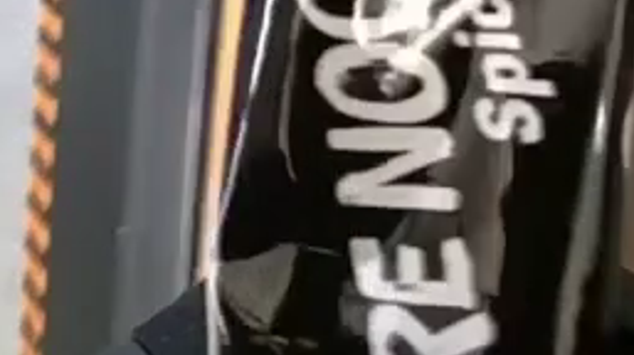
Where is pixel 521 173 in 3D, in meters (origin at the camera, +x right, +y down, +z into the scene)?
(0.017, 0.000, 0.066)

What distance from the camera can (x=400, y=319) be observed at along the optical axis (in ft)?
0.22

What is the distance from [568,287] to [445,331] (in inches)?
0.43

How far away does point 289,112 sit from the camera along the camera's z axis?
6.7 cm

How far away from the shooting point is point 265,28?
0.07 metres

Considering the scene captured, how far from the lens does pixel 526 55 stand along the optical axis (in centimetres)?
6.6

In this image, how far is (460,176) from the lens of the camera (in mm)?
66

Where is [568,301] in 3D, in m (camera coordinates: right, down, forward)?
(0.021, 0.010, 0.067)

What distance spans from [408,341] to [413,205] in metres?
0.01

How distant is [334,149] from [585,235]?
2.2 centimetres

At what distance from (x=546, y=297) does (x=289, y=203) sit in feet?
0.07

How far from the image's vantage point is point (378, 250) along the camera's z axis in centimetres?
6.7

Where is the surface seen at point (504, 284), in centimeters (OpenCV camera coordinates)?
(1.5, 0.9, 6.6)

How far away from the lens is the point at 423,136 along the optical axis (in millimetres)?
66

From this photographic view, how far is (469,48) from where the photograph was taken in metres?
0.07

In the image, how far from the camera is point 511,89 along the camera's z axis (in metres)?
0.07
